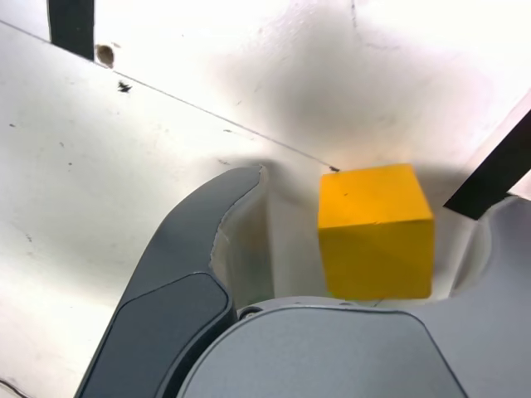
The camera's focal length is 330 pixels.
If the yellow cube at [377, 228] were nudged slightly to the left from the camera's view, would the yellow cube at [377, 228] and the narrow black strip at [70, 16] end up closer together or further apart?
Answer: closer together
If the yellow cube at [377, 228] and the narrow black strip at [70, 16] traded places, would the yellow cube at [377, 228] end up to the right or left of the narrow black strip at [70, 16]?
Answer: left
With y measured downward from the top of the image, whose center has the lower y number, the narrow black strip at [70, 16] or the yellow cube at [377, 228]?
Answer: the narrow black strip
